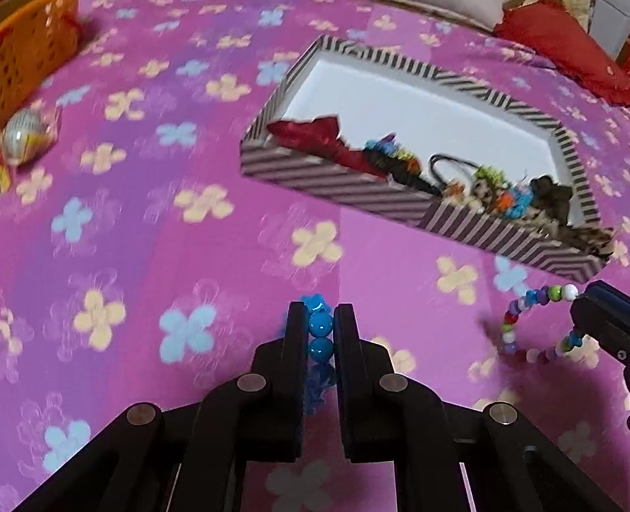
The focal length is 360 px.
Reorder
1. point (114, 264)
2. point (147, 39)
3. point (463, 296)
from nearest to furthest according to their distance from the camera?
point (114, 264) < point (463, 296) < point (147, 39)

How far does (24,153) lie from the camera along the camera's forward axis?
234mm

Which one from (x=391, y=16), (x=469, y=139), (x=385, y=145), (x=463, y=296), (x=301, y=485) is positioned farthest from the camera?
(x=391, y=16)

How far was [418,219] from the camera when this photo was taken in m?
0.259

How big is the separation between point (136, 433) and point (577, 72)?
93.5 centimetres

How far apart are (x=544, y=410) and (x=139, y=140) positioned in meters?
0.395

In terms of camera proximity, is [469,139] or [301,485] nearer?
[301,485]

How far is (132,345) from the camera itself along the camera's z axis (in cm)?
19.2

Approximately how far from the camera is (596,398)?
0.202 m

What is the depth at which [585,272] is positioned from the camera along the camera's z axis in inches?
9.71

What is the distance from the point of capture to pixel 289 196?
0.270 metres

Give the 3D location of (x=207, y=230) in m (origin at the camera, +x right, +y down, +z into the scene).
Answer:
(-0.076, -0.017, 0.243)

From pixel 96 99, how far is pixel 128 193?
0.519 ft

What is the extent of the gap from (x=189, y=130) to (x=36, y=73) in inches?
10.63

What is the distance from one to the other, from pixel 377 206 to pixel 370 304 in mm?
75

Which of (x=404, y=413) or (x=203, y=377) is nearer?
(x=404, y=413)

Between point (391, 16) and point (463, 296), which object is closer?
point (463, 296)

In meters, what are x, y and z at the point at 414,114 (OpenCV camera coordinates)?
(0.107, -0.151, 0.353)

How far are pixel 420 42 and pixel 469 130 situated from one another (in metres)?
0.225

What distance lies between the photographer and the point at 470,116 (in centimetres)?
37.1

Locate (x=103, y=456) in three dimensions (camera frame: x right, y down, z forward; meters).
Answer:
(-0.044, 0.043, 0.056)

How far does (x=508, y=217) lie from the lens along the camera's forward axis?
272 mm

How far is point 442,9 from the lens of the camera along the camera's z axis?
71.4cm
